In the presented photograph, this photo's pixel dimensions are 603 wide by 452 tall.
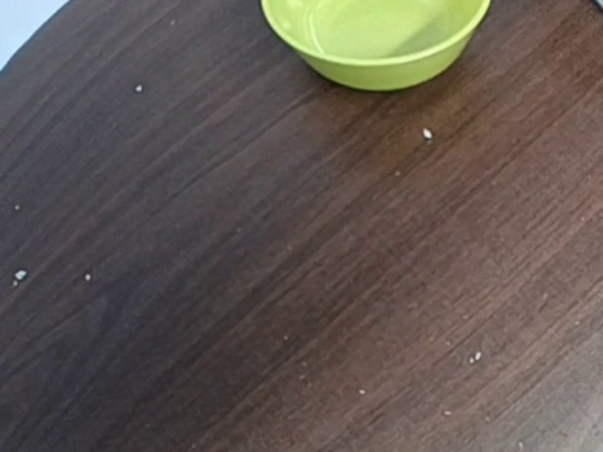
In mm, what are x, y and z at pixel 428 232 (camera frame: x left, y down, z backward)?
(-60, 3, -242)

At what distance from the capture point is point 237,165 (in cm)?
27.7

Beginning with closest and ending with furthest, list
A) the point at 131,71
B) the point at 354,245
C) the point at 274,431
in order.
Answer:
the point at 274,431 < the point at 354,245 < the point at 131,71

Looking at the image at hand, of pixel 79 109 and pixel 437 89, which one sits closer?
pixel 437 89

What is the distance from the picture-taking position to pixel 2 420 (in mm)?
261

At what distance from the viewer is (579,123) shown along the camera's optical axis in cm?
24.2

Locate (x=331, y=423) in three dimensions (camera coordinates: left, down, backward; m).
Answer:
(-0.014, 0.089, -0.223)

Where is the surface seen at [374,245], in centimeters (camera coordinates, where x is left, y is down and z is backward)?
(-3.5, 0.9, -24.6)

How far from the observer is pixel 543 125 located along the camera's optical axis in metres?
0.247

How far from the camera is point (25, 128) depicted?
1.078 feet

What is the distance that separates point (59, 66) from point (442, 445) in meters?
0.347

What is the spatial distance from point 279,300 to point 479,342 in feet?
0.316

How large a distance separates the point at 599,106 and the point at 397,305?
15.4cm

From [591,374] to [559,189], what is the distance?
90mm

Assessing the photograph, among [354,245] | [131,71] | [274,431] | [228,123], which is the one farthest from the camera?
[131,71]

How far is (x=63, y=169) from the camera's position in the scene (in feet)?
1.005

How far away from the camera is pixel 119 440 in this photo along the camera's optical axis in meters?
0.242

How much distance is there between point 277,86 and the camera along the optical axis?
0.945ft

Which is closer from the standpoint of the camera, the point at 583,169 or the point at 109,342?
the point at 583,169

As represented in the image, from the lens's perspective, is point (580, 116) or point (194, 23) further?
point (194, 23)

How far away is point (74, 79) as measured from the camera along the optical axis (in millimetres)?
331

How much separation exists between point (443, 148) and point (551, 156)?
5.6 cm

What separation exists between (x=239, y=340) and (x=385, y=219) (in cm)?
9.2
